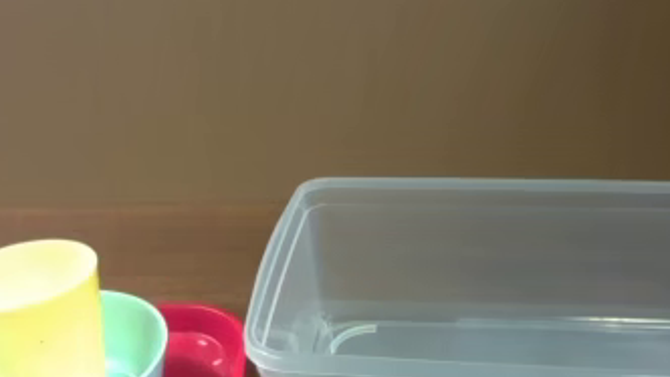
Q1. What is the depth value of pixel <160, 333> (millimeters)? Format: JSON
A1. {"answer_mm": 354}

Q2. What's the distance to pixel <210, 158> from the camera position (millimeters)? Format: JSON
A2. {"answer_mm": 618}

Q3. Tell me the distance from the viewpoint to pixel <319, 172>. In millimeters, please. Format: JSON
A3. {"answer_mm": 622}

